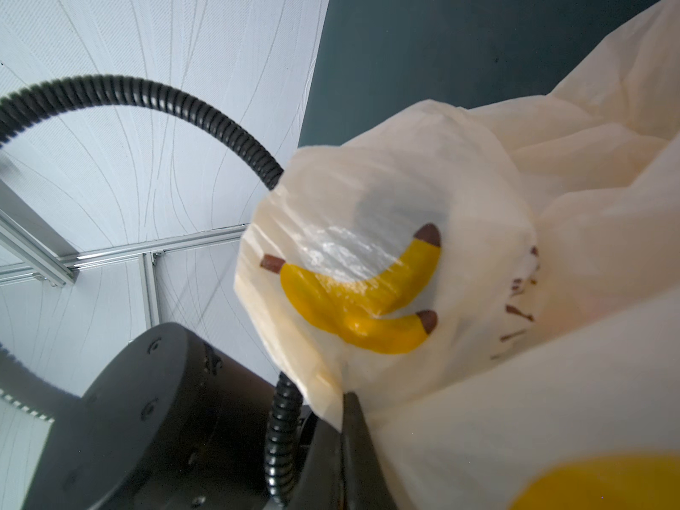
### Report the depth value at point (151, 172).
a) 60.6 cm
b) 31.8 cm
a

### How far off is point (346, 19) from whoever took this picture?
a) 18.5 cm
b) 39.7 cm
b

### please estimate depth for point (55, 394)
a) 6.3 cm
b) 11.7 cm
b

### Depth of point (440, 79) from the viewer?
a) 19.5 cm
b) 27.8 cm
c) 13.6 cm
b

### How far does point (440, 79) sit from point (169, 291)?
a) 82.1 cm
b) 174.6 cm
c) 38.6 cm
a

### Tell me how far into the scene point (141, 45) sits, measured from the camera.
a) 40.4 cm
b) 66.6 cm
a

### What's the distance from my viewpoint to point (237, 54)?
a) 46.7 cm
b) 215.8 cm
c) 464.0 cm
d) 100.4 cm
a

